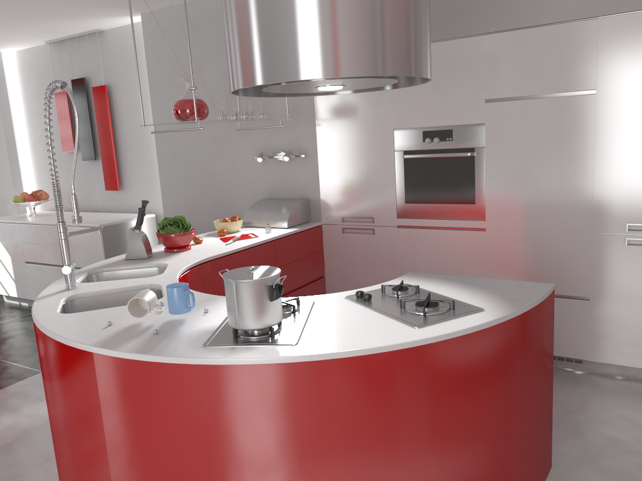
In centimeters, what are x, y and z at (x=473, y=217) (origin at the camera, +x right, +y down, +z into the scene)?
(96, -15, 351)

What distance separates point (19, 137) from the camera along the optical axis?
6.22 metres

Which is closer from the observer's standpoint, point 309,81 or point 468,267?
point 309,81

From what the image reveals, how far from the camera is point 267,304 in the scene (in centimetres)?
173

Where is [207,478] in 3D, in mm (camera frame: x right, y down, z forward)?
(-351, 735, 1713)

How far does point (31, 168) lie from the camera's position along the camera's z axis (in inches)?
245

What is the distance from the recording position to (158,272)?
3006 mm

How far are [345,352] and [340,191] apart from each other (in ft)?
8.00

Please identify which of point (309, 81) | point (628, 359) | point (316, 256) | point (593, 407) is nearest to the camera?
point (309, 81)

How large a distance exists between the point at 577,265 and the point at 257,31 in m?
2.49

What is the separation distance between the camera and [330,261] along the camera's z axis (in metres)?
4.13

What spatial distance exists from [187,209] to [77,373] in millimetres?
3016

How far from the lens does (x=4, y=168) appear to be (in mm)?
6117

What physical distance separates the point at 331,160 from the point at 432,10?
1170mm

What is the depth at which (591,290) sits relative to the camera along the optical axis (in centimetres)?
322

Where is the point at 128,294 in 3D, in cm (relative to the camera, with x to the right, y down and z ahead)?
(-88, 24, 253)

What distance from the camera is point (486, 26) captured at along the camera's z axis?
128 inches

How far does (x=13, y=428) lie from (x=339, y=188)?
8.17ft

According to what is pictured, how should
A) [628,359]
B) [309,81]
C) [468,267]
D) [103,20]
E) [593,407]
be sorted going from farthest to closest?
[103,20] > [468,267] > [628,359] > [593,407] > [309,81]

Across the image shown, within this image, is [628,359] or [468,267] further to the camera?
[468,267]

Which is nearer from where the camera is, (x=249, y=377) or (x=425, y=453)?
(x=249, y=377)

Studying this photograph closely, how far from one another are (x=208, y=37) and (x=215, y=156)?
92 centimetres

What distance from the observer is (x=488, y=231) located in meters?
3.47
